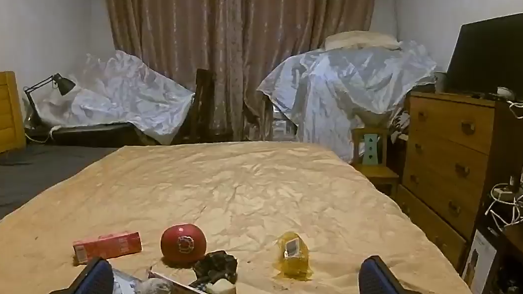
**Question:** Does the red round tin at (x=184, y=243) come in narrower than 0.11 m?
Options: No | Yes
**Answer:** Yes

**Question:** The yellow wrapper stays put; if you carried the red round tin at (x=184, y=243) there, would you move it right or left across the image?
Options: right | left
**Answer:** right

**Question:** Does the pink carton at (x=108, y=245) have to shift right or left so it's in the horizontal middle of the photo?
Options: right | left
**Answer:** right

